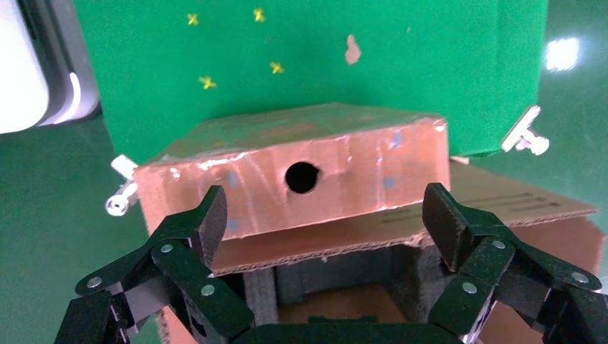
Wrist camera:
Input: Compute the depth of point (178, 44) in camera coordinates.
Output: Approx. 351 millimetres
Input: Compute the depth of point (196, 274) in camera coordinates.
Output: Approx. 88 millimetres
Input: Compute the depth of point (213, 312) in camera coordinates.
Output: Approx. 75 millimetres
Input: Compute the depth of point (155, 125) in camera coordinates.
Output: Approx. 373 millimetres
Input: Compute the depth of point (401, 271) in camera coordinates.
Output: Approx. 486 millimetres
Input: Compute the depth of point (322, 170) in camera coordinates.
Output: Approx. 175 millimetres
